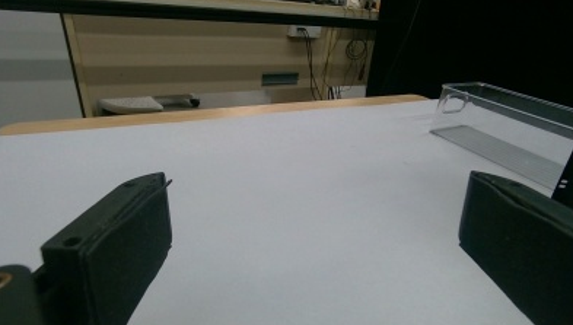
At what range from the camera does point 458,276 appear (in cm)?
23.2

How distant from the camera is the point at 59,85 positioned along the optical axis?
3.903 ft

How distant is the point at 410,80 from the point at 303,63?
0.539m

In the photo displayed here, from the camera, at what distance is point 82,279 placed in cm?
5.6

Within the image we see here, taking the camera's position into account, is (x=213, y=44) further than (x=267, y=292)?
Yes

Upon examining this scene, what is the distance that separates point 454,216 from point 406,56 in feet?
4.422

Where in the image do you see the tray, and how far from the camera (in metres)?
(511, 128), 0.392 metres

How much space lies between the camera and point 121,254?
0.218 feet

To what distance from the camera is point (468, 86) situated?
1.563 feet

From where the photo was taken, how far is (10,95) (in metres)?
1.129

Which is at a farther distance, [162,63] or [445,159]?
[162,63]

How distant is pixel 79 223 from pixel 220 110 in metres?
0.493

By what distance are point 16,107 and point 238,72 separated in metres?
0.891

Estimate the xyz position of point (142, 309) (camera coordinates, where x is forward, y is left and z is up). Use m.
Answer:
(0.181, 0.084, -0.086)

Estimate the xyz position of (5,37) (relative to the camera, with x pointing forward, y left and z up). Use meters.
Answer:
(1.055, 0.955, 0.426)

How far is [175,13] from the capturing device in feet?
3.284

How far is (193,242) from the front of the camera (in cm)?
23.3

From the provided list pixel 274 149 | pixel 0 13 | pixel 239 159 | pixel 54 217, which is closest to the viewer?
pixel 54 217
